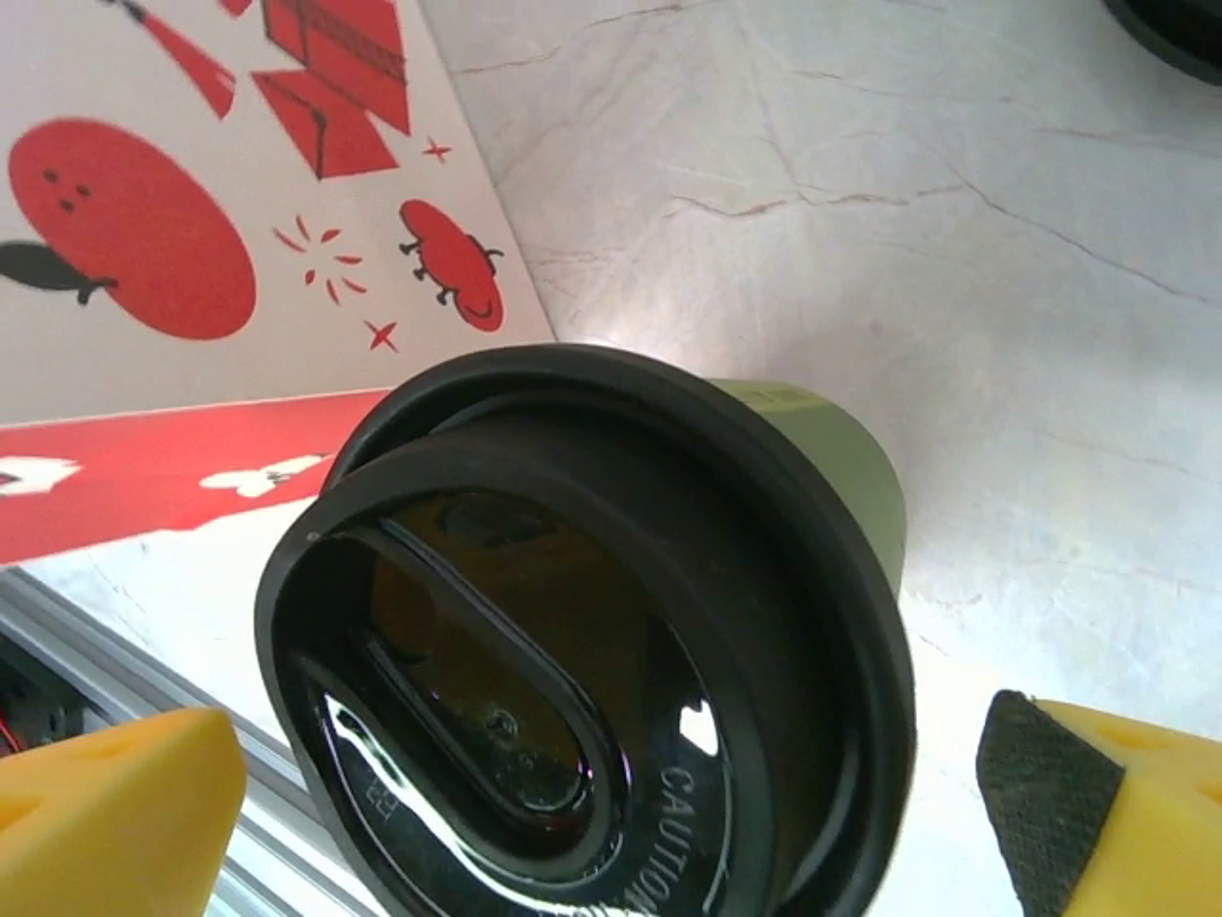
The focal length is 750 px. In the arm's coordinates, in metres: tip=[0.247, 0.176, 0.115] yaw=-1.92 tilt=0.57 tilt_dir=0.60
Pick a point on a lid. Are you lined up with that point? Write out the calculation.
Lid: at (594, 669)
Where the gripper would land: (614, 744)
Offset right in the image ~ 0.002 m
Offset up in the image ~ 0.015 m
Image right, in the arm's axes = (cos(yaw), sin(yaw)) = (cos(-1.92), sin(-1.92)) = (-0.342, -0.940)
Image up, in the arm's axes = (-sin(yaw), cos(yaw)) = (0.940, -0.342)
Move = offset right * image right + offset up * image up = 0.002 * (-0.342, -0.940) + 0.015 * (0.940, -0.342) = (0.013, -0.007) m
New position = tip + move = (0.247, 0.176) + (0.013, -0.007) = (0.260, 0.169) m
Length of the move = sqrt(0.013**2 + (-0.007)**2) = 0.015 m
Lined up (within 0.02 m)? 0.015 < 0.02, so yes
